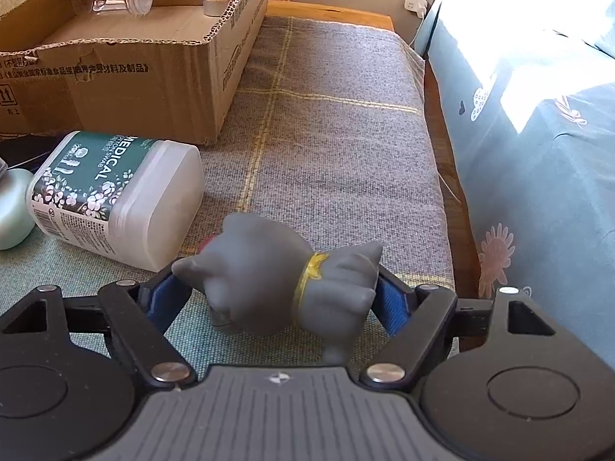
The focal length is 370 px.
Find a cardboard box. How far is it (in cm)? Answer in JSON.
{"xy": [39, 71], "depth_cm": 19.2}
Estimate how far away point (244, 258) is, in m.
0.117
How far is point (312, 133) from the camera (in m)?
0.252
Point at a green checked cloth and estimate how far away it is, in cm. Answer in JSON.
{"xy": [325, 148], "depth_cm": 24.3}
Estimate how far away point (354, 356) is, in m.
0.149
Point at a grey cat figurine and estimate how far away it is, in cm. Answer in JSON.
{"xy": [262, 280], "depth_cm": 11.4}
